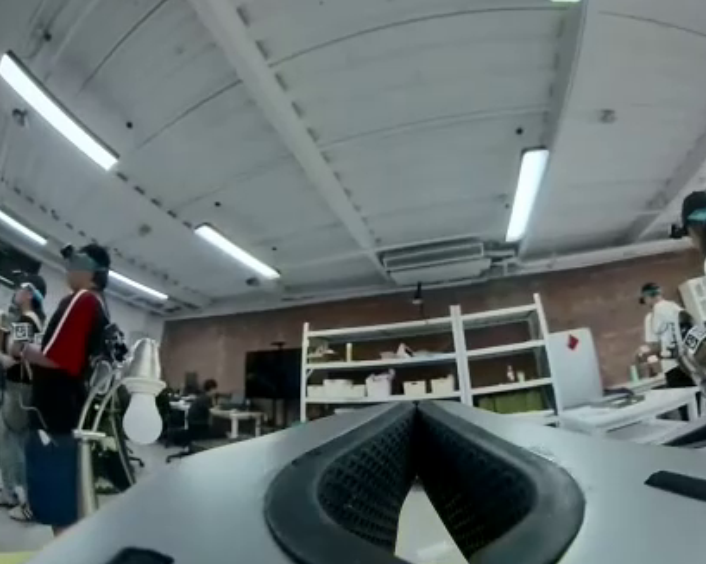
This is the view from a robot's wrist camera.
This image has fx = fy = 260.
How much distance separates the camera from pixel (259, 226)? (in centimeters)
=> around 309.3 centimeters
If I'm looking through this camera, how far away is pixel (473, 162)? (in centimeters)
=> around 201.9 centimeters
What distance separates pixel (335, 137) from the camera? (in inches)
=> around 75.6 inches
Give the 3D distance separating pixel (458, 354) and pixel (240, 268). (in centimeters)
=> around 340.0 centimeters
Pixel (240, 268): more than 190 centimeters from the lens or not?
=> yes
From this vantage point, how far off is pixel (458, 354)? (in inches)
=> around 105.5 inches
